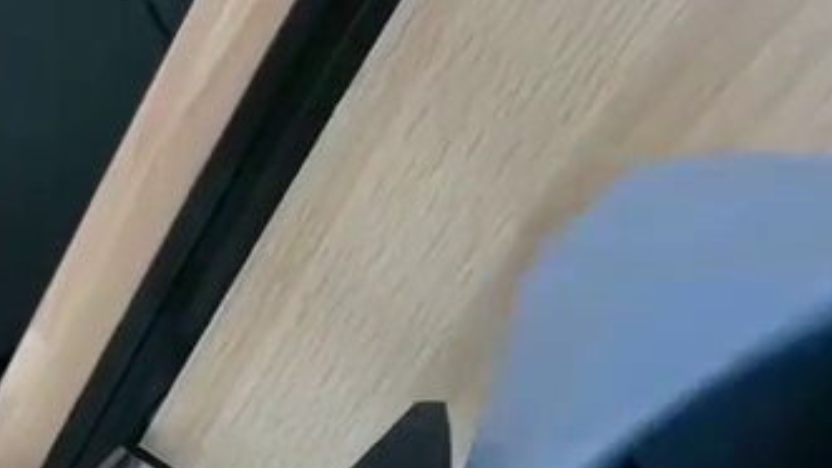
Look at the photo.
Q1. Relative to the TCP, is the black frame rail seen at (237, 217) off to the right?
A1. no

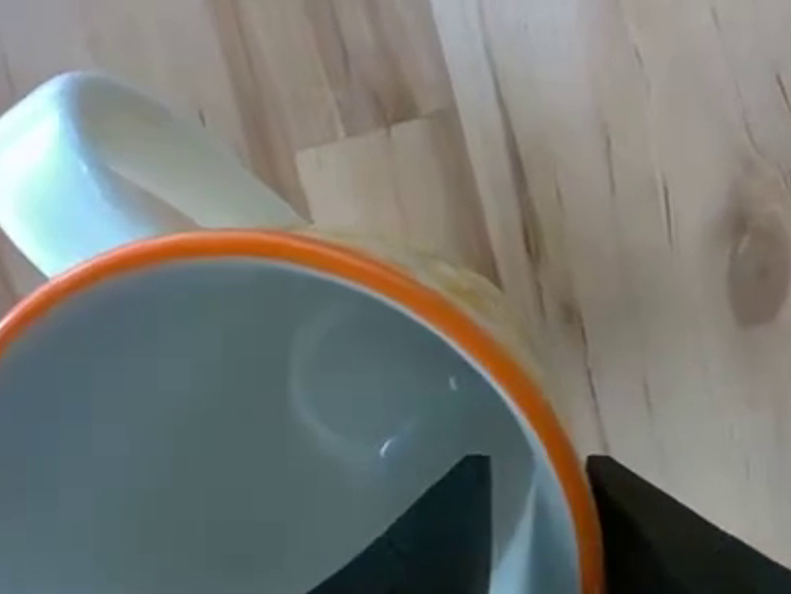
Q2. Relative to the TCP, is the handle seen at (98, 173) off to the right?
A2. no

